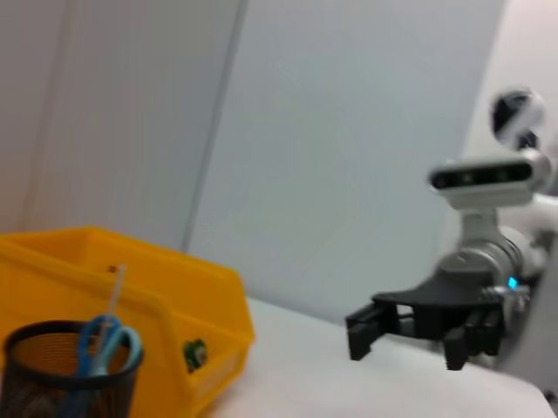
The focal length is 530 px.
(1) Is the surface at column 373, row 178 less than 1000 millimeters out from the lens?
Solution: yes
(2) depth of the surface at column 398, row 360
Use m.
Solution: 0.737 meters
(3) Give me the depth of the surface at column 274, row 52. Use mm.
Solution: 863 millimeters
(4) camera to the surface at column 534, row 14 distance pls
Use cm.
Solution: 223.8 centimeters
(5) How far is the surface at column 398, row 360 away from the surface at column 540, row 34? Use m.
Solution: 2.006 meters
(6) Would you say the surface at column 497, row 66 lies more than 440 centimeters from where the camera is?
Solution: no
